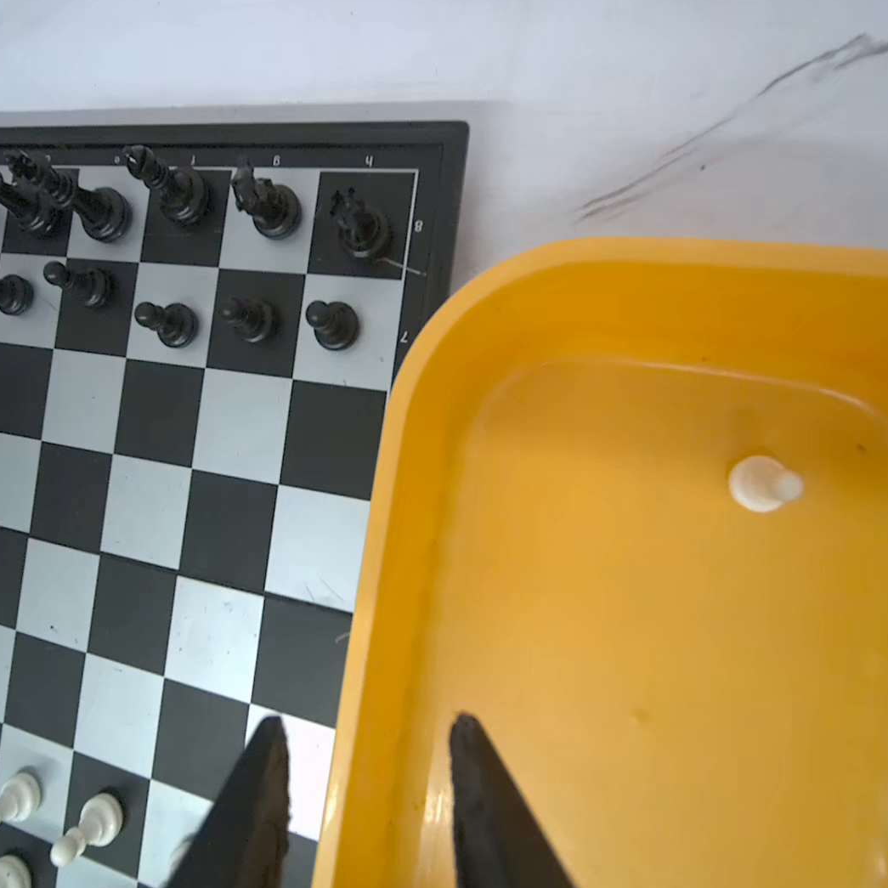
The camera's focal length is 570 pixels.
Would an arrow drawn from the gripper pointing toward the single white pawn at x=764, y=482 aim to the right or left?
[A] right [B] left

A

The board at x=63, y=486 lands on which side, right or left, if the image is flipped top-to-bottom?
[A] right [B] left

B

